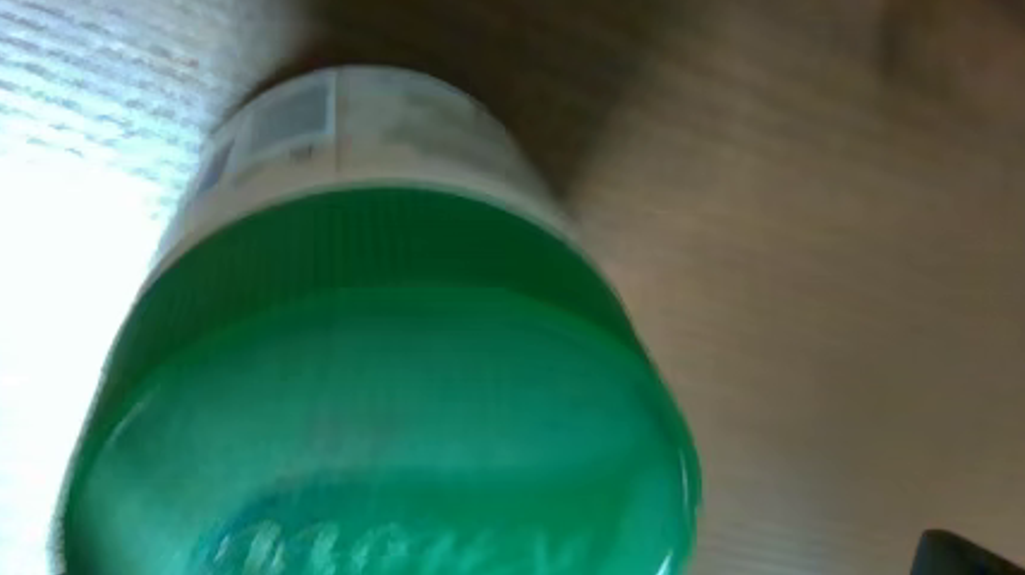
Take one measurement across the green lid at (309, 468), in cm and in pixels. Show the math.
Real span ~ 6.2 cm
Endpoints: (73, 468), (695, 468)
Span in the image = 695 - 73 = 622 px
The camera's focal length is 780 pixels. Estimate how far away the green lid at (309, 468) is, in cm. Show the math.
Distance from the camera = focal length * real span / span in the image = 780 * 6.2 / 622 = 7.8 cm
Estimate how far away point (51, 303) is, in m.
0.146
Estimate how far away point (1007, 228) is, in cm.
18.0
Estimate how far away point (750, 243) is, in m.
0.169
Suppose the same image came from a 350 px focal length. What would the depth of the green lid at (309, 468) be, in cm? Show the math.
Distance from the camera = focal length * real span / span in the image = 350 * 6.2 / 622 = 3.5 cm
